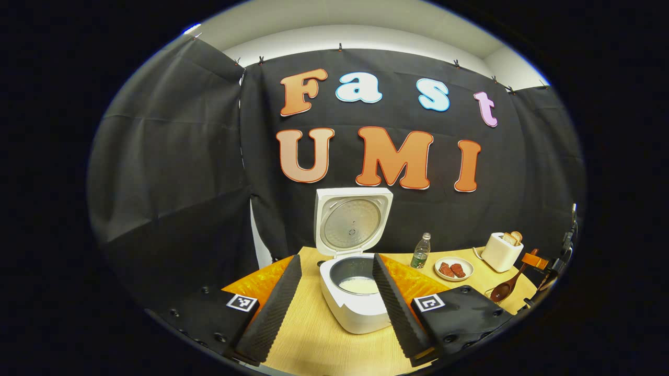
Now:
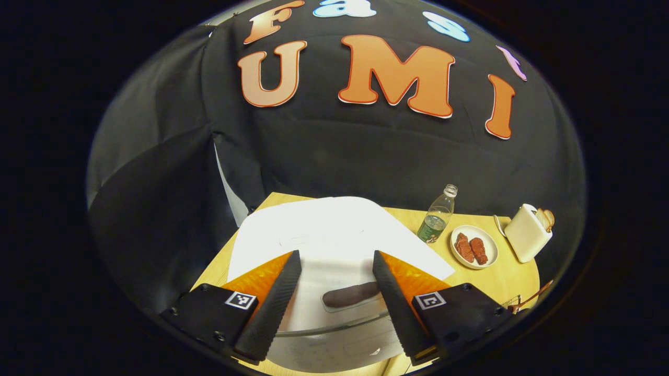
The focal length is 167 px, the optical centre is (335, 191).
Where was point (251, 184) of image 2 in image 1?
[278, 240]
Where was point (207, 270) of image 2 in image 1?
hidden
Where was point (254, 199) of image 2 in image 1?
[279, 252]
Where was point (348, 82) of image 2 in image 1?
[362, 170]
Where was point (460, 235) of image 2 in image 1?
[442, 263]
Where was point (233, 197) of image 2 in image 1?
[261, 248]
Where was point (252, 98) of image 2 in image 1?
[289, 172]
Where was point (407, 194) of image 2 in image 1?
[401, 242]
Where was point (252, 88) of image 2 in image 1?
[290, 164]
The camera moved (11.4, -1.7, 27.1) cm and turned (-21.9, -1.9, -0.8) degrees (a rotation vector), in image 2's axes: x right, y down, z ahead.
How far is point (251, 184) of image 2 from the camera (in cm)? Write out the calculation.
In image 1: (278, 240)
Lens distortion: too large to triangulate
Estimated depth ≈ 86.1 cm
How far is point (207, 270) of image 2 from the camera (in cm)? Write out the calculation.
In image 1: hidden, so can't triangulate
Estimated depth ≈ 30.4 cm
